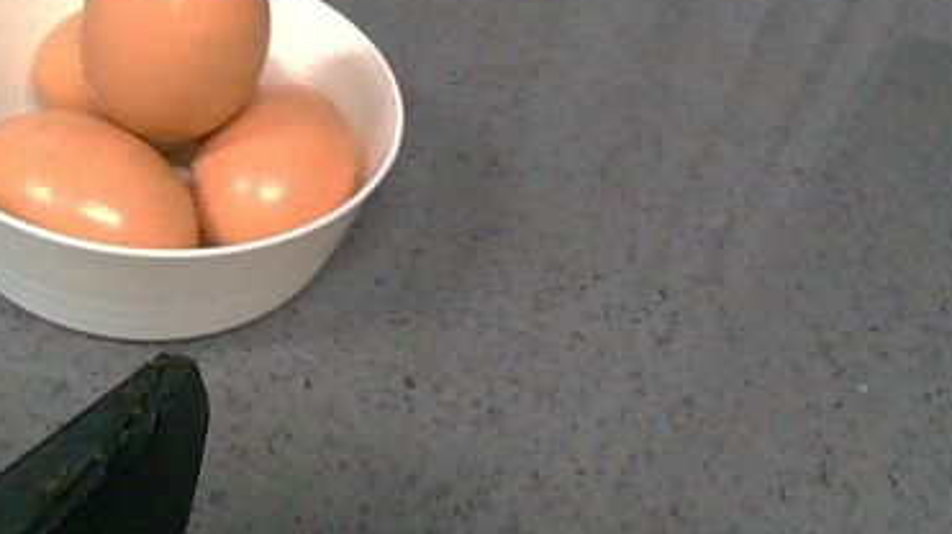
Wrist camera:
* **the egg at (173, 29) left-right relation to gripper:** left
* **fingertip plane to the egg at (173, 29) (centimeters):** 14
